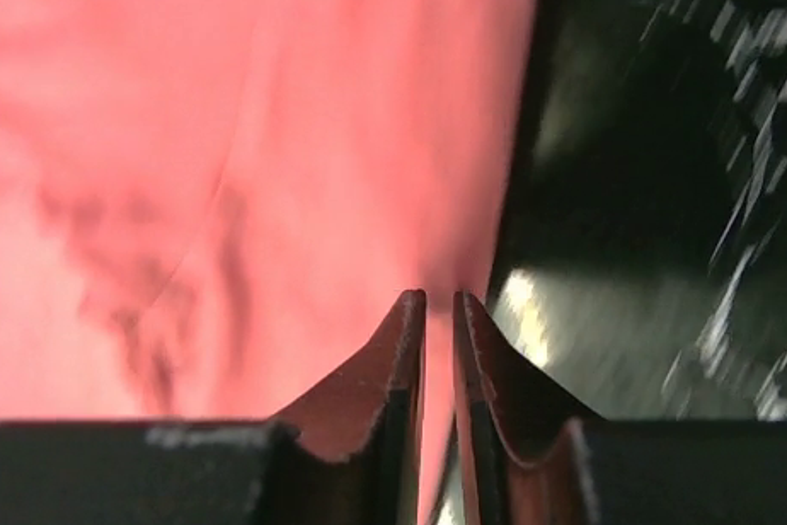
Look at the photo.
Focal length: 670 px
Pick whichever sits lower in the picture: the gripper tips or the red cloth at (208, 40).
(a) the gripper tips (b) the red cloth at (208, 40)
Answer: a
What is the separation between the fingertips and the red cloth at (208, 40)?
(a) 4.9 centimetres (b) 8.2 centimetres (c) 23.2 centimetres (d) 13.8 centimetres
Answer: b
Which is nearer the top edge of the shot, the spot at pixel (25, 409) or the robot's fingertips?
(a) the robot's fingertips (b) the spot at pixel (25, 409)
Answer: a
